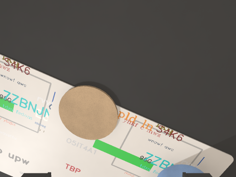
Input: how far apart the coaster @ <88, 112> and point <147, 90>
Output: The coaster @ <88, 112> and point <147, 90> sit about 9.3 cm from each other.
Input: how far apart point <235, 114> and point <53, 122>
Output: Point <235, 114> and point <53, 122> sit about 26.6 cm from each other.
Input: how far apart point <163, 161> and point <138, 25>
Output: Point <163, 161> and point <138, 25> sit about 20.8 cm from each other.
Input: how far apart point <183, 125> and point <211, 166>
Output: Point <183, 125> and point <211, 166> sit about 8.5 cm from each other.
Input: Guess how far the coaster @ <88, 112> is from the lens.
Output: In this image, the depth of the coaster @ <88, 112> is roughly 27.4 cm.
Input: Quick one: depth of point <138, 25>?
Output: In this image, the depth of point <138, 25> is roughly 22.4 cm.
